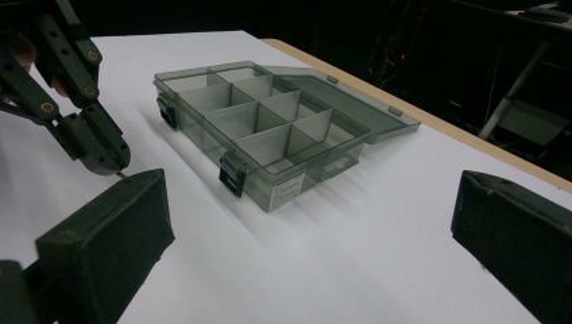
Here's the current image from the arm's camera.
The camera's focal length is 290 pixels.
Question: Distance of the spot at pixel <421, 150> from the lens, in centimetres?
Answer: 35.1

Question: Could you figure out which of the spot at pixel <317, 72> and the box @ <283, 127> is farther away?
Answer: spot at pixel <317, 72>

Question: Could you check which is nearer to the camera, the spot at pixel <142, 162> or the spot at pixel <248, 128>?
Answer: spot at pixel <142, 162>

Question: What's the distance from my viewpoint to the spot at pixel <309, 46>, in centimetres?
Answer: 156.5

